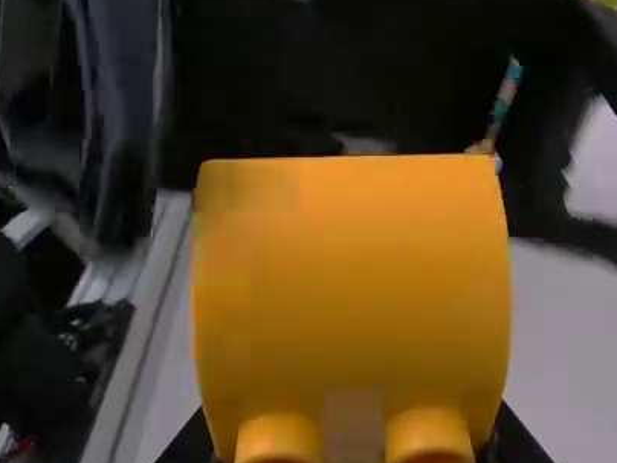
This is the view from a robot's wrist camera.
Q: how far the yellow block seen at (x=352, y=281) from the point at (x=214, y=292)
Use cm.
A: 1.4 centimetres
Q: If I drew a straight line from the point at (x=568, y=317) to the point at (x=58, y=373), how long would it be?
A. 34.3 centimetres B. 20.0 centimetres
A: A. 34.3 centimetres
Q: What's the as-the-crow-flies distance from the point at (x=309, y=67) to the point at (x=593, y=373)?
A. 21.3 centimetres B. 12.5 centimetres C. 7.4 centimetres
A: A. 21.3 centimetres
Q: How far does the point at (x=92, y=350) sit from the point at (x=410, y=188)?
A. 481.1 centimetres B. 48.4 centimetres C. 223.8 centimetres D. 104.1 centimetres
A: B. 48.4 centimetres
Q: How far off is the point at (x=410, y=188) from whoever took this picture?
A. 3.5 centimetres B. 6.8 centimetres
A: B. 6.8 centimetres
Q: What's the range from the camera to the yellow block seen at (x=352, y=281)?
A. 3.6 centimetres B. 6.3 centimetres
A: B. 6.3 centimetres
